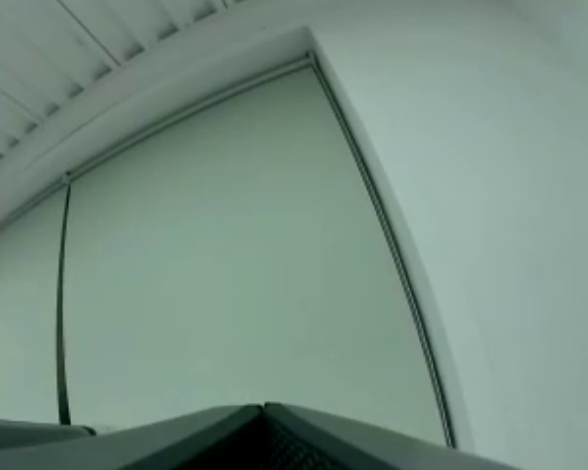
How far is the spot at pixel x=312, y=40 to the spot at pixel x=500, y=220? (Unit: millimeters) Straight line: 1227 millimeters.
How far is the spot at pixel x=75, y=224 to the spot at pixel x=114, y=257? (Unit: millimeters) Straight line: 506 millimeters.
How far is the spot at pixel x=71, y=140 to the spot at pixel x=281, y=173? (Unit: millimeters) Straight line: 1414 millimeters.
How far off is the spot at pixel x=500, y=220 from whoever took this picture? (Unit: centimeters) Roughly 79.3 centimeters from the viewpoint.
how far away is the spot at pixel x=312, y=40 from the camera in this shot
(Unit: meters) I'd estimate 1.387 meters.
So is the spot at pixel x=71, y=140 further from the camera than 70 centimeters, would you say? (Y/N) Y
